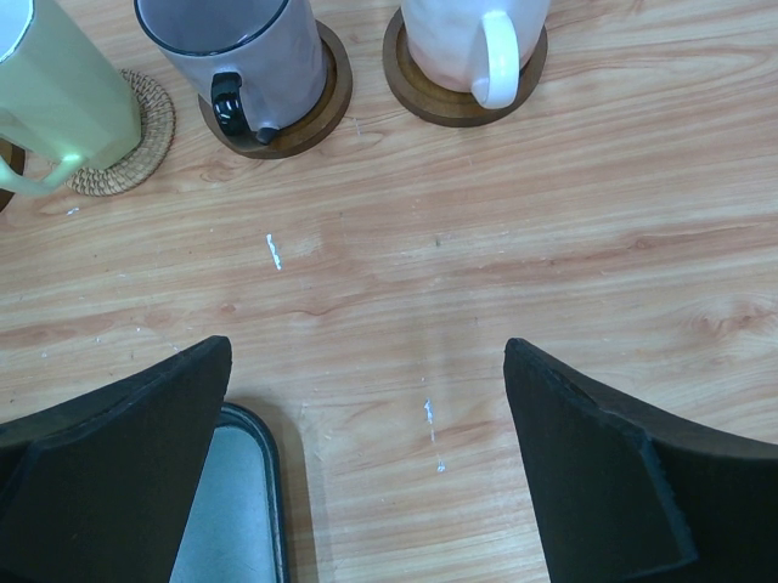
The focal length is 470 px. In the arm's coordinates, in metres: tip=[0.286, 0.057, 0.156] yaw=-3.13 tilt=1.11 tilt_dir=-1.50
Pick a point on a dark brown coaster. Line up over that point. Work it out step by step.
Dark brown coaster: at (439, 106)
Spot straight below the gripper: (402, 375)
Offset right in the picture ≈ 0.026 m
Offset up in the picture ≈ 0.173 m
Picture right, in the arm's axes = (cos(yaw), sin(yaw)) = (cos(-3.13), sin(-3.13)) = (-1.000, -0.012)
Picture up, in the arm's axes = (-sin(yaw), cos(yaw)) = (0.012, -1.000)
Move = offset right · picture right + offset up · picture up = 0.026 · (-1.000, -0.012) + 0.173 · (0.012, -1.000) = (-0.024, -0.173) m
Target = tip + move = (0.286, 0.057) + (-0.024, -0.173) = (0.262, -0.116) m
Distance to move = √((-0.024)² + (-0.173)²) = 0.175 m
Lined up before the move (within 0.02 m)? 0.175 ≥ 0.02, so no
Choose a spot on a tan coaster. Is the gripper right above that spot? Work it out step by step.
Tan coaster: at (112, 181)
Spot straight below the gripper: (402, 375)
Offset right in the picture ≈ -0.204 m
Offset up in the picture ≈ 0.135 m
Picture right, in the arm's axes = (cos(yaw), sin(yaw)) = (cos(-3.13), sin(-3.13)) = (-1.000, -0.012)
Picture up, in the arm's axes = (-sin(yaw), cos(yaw)) = (0.012, -1.000)
Move = offset right · picture right + offset up · picture up = -0.204 · (-1.000, -0.012) + 0.135 · (0.012, -1.000) = (0.206, -0.133) m
Target = tip + move = (0.286, 0.057) + (0.206, -0.133) = (0.492, -0.076) m
Distance to move = √(0.206² + (-0.133)²) = 0.245 m
Lined up (within 0.02 m)? 0.245 ≥ 0.02, so no
